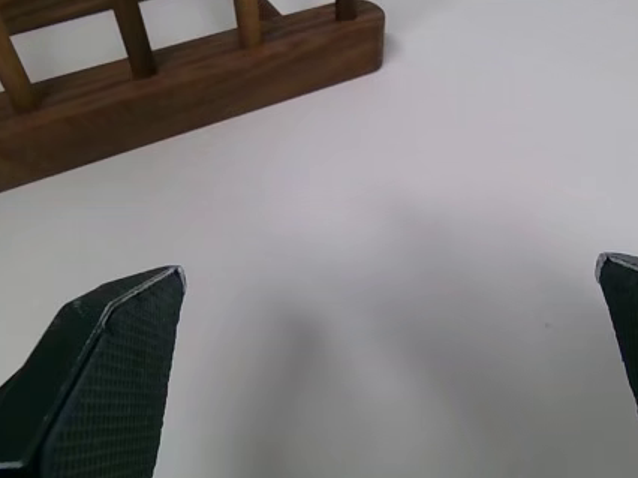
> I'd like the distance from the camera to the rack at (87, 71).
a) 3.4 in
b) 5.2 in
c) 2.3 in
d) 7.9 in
d) 7.9 in
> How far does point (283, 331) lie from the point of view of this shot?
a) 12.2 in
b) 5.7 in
b) 5.7 in
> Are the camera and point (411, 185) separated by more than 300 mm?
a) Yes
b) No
b) No
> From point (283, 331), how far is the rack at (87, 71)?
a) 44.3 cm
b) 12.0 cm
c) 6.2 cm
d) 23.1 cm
b) 12.0 cm
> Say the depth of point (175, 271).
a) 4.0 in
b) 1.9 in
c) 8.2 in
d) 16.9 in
a) 4.0 in
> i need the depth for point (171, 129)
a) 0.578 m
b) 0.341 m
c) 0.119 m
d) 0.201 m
d) 0.201 m
